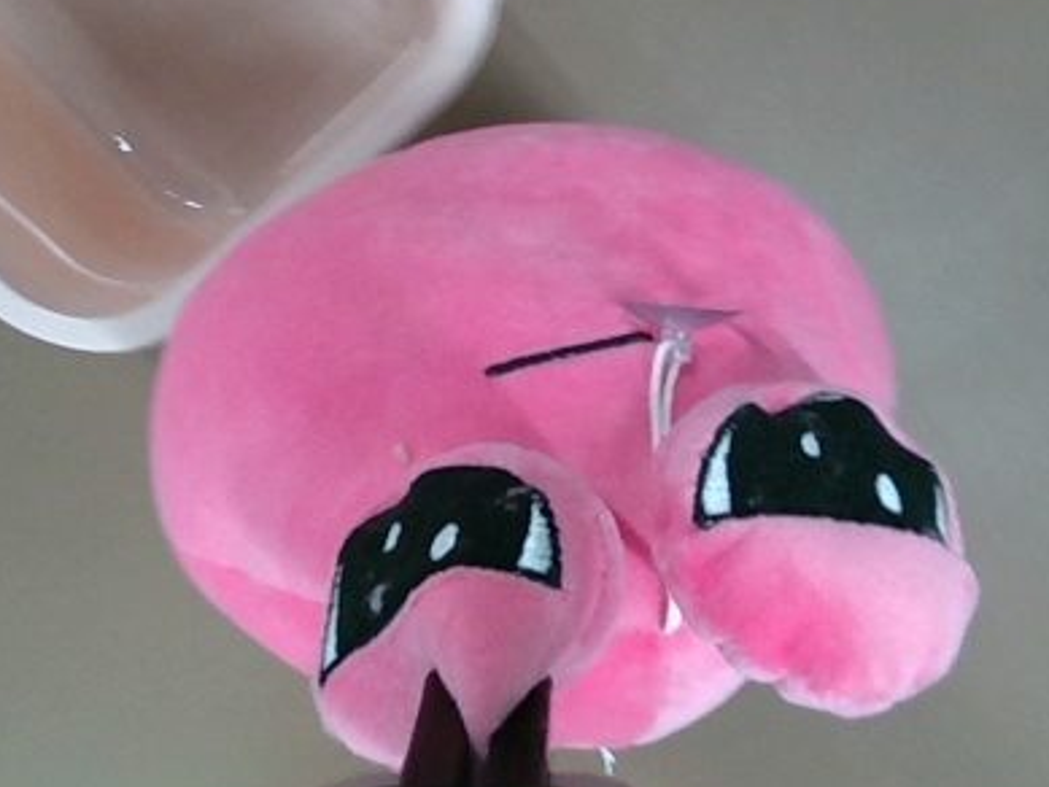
Measured across, the toy near (524, 411) comes to 16.2 centimeters.
